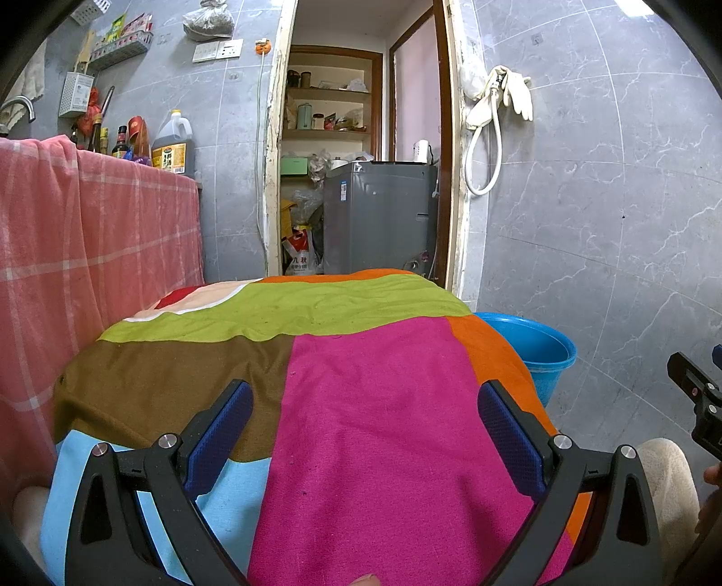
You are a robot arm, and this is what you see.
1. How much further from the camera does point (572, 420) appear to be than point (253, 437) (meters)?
Around 0.489 m, I think.
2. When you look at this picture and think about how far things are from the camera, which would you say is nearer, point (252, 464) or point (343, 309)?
Point (252, 464), by the look of it.
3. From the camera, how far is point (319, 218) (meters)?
Maybe 1.723 m.
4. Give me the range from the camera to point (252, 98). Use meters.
About 0.640 m from the camera.
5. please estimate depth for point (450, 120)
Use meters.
Its depth is about 0.909 m.
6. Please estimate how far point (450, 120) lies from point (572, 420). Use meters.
Around 1.203 m, point to point.
